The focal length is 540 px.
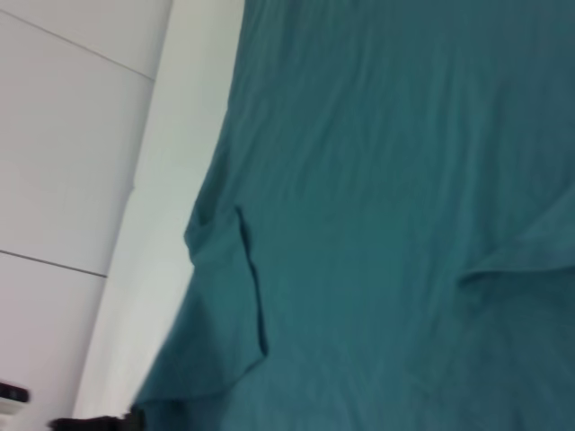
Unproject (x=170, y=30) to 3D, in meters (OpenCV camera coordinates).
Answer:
(-0.231, -0.354, 1.031)

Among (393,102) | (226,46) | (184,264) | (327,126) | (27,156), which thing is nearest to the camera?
(393,102)

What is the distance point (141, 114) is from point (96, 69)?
10.5cm

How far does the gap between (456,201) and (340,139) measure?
15.3 centimetres

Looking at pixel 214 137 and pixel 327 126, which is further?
pixel 214 137

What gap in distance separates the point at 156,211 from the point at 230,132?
211 mm

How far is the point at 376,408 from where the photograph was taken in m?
0.355

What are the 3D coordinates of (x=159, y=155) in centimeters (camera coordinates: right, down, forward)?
(-21.4, -10.0, 87.4)

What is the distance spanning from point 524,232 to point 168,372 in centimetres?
39.2

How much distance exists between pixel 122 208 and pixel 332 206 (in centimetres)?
60.8

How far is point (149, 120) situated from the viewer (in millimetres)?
974

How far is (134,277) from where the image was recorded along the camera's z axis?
0.806m

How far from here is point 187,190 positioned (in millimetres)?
732

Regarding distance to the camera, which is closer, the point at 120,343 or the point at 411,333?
the point at 411,333

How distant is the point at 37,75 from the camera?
90.7cm

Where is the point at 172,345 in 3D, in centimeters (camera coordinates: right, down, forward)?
(-12.6, 13.3, 57.2)

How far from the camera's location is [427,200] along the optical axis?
1.223 feet

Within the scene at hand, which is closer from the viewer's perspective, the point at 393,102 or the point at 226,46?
the point at 393,102

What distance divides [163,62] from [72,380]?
0.578 m

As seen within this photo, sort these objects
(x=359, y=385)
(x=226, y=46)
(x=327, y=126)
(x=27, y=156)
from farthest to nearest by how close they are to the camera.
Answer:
(x=27, y=156) > (x=226, y=46) > (x=327, y=126) > (x=359, y=385)

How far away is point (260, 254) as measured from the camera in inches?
20.86

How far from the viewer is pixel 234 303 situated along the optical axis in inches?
21.04

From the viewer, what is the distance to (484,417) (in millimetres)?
292
